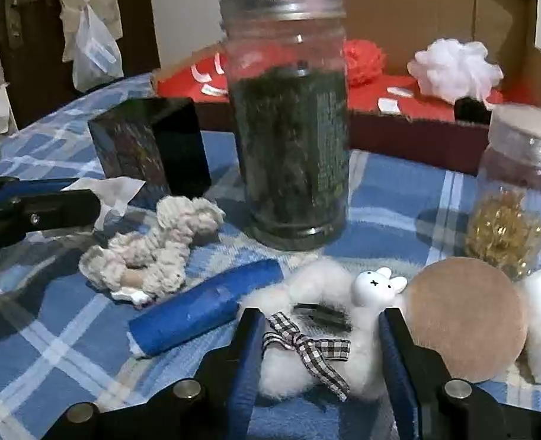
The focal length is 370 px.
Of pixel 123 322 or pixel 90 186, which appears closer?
pixel 123 322

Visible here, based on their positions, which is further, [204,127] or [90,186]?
[204,127]

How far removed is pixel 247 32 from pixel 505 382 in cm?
17.3

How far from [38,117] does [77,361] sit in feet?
4.40

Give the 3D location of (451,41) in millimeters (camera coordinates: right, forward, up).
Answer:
(193, 335, 200)

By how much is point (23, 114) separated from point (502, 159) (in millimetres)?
1423

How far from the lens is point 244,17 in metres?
0.13

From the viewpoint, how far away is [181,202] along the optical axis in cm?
19.6

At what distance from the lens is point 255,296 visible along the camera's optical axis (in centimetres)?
13.5

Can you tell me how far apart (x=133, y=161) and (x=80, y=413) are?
179 mm

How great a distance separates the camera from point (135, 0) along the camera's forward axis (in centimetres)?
138.9

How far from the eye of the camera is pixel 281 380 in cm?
11.1

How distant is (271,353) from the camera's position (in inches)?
4.56

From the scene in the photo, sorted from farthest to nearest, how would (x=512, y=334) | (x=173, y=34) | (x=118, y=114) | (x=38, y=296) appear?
(x=173, y=34) → (x=118, y=114) → (x=38, y=296) → (x=512, y=334)

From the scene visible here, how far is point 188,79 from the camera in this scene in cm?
35.8

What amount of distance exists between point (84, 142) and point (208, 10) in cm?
131.7

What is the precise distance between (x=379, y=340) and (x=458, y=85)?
0.32 metres

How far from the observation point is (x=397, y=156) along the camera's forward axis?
0.24 m

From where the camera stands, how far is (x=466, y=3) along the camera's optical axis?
347 mm

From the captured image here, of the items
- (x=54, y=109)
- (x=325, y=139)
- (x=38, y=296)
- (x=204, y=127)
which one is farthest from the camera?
(x=54, y=109)

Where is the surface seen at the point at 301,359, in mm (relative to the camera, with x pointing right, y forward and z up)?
(9, 113, -45)

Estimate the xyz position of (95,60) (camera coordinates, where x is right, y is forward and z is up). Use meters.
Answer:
(-0.677, 1.174, 0.589)
